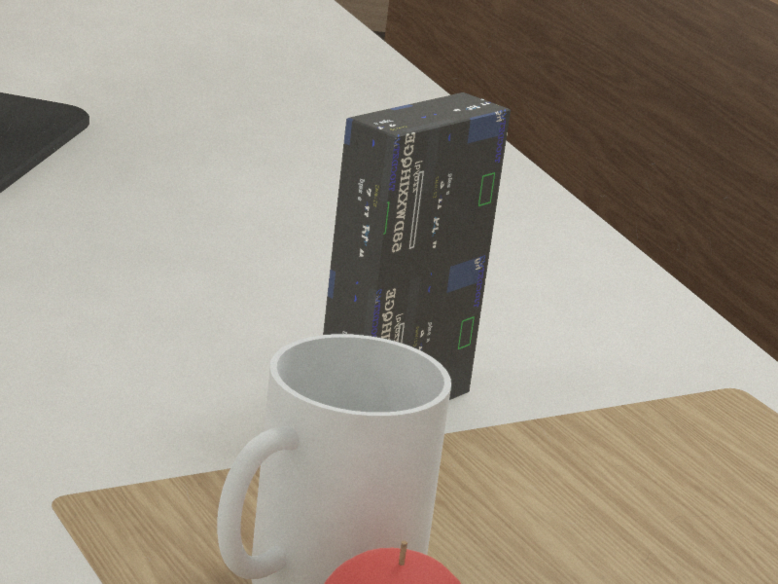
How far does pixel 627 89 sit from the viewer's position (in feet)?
5.632

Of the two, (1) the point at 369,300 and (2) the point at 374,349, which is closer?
(2) the point at 374,349

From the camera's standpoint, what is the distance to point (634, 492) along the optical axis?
0.908m

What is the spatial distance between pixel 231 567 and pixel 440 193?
25.5 centimetres

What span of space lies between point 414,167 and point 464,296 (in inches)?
4.04

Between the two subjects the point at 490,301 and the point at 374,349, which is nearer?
the point at 374,349

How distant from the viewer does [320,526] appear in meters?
0.747

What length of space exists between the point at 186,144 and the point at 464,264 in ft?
1.474

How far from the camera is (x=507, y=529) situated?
85.8cm

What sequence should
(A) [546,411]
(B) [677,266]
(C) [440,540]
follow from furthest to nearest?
(B) [677,266], (A) [546,411], (C) [440,540]

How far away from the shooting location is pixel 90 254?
1.118 m

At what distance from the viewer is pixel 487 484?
89.9 cm

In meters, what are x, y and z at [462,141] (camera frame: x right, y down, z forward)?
(0.038, -0.078, 0.906)

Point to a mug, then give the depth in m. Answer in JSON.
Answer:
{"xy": [337, 458], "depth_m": 0.733}

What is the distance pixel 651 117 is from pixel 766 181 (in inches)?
8.11

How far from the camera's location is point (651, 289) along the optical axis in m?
1.173

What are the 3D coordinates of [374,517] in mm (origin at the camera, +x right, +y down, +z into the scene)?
(-6, 97, 746)

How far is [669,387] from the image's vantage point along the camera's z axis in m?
1.033
